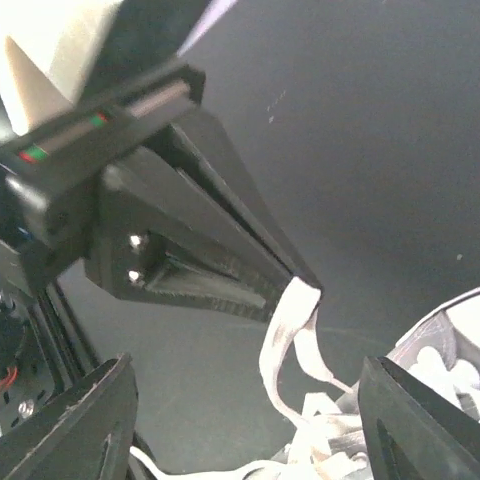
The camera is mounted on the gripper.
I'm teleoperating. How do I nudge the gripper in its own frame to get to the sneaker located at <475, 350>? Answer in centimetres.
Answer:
Right by 12.3 cm, down by 7.1 cm, forward by 9.2 cm
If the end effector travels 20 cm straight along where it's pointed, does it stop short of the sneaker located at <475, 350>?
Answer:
Nope
